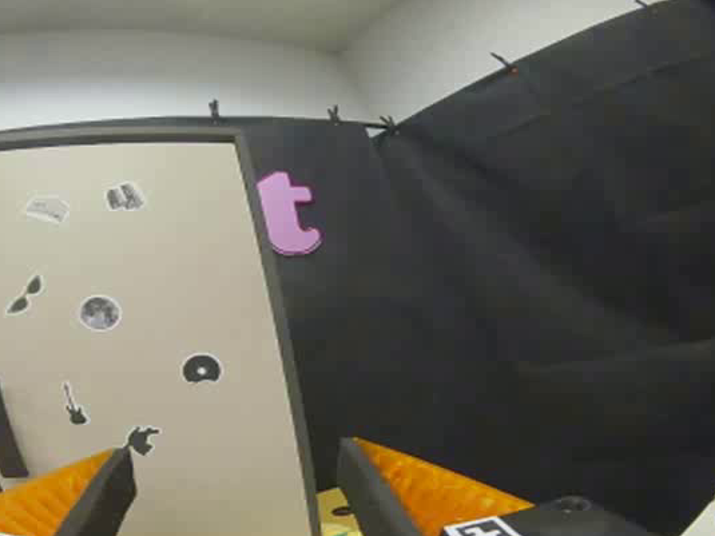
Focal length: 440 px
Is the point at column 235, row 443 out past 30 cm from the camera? yep
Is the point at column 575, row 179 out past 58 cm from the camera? yep
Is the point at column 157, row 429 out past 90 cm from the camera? nope
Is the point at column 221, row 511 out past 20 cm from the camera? yep
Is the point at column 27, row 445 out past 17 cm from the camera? yep
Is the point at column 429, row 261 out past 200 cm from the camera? nope
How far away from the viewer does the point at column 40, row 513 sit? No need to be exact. 7 cm
